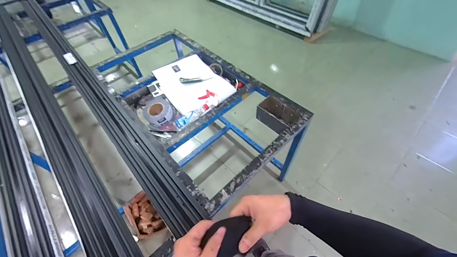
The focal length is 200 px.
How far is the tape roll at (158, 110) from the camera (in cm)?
104.7
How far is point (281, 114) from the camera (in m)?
0.956
